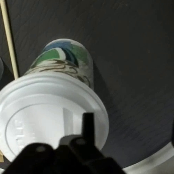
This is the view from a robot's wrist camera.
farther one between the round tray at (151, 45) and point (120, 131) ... point (120, 131)
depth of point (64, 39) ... 0.28 meters
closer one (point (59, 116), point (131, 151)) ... point (59, 116)
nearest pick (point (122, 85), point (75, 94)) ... point (75, 94)
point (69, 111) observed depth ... 0.18 meters
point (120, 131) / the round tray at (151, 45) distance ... 0.14 meters
